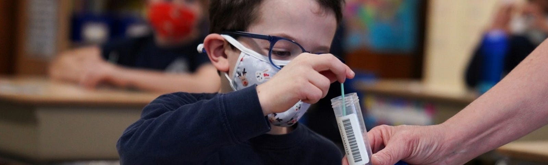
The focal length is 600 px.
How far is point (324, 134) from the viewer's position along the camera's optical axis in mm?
2471

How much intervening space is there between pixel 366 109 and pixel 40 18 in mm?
3005

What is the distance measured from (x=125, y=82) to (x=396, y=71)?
15.5 feet

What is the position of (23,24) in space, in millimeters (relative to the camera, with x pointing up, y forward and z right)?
(516, 5391, -2252)

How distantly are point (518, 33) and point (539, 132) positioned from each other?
4.06 ft

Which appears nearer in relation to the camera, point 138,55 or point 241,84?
point 241,84

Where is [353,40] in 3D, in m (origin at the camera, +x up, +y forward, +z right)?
(0.48, 6.80, 0.90)

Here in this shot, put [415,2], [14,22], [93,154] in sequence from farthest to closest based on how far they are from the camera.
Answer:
[415,2]
[14,22]
[93,154]

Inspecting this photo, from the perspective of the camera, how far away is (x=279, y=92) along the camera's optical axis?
2.93 ft

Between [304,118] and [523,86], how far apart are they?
62.7 inches

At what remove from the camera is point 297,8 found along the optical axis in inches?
42.4

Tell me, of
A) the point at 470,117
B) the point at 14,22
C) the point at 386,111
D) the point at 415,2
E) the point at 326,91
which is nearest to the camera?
the point at 326,91

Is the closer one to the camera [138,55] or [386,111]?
[138,55]

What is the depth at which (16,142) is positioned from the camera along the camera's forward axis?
2.46m

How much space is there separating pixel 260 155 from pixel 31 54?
4.95 m

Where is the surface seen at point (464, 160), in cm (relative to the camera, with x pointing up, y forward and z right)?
(-15, 112, 36)

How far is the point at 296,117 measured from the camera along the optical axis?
1.12 m

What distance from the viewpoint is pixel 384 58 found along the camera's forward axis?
23.1 ft

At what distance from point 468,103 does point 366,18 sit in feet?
11.6

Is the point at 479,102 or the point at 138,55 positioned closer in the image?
the point at 479,102

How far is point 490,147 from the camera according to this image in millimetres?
1138

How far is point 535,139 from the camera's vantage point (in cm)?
277

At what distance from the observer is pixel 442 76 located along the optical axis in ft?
20.6
